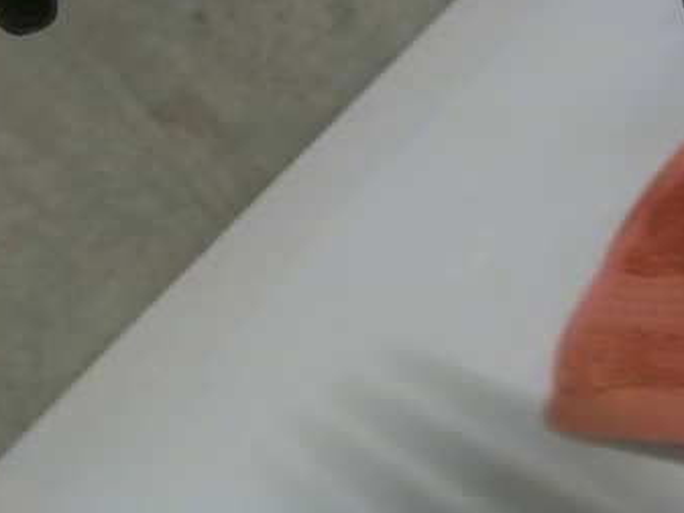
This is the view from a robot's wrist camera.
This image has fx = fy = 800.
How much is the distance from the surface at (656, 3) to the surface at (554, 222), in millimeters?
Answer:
195 millimeters
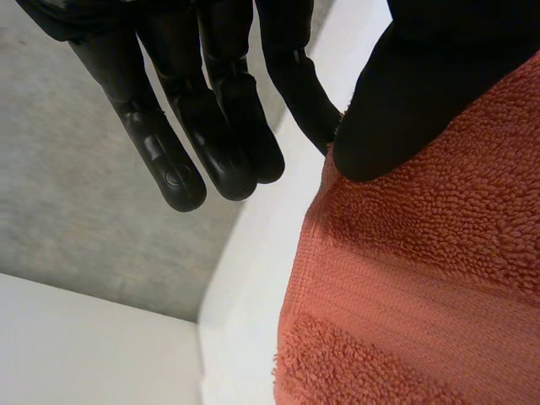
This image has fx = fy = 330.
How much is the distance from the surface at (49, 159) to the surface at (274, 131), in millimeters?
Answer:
346 millimeters
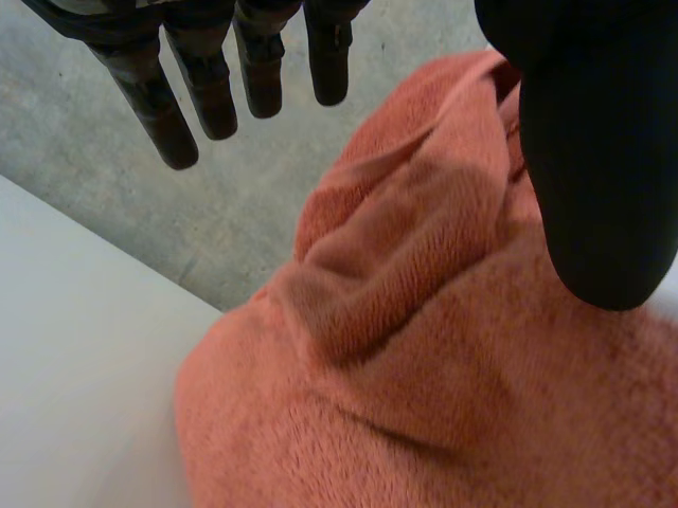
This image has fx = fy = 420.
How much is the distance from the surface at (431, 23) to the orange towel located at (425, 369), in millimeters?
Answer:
480 millimeters
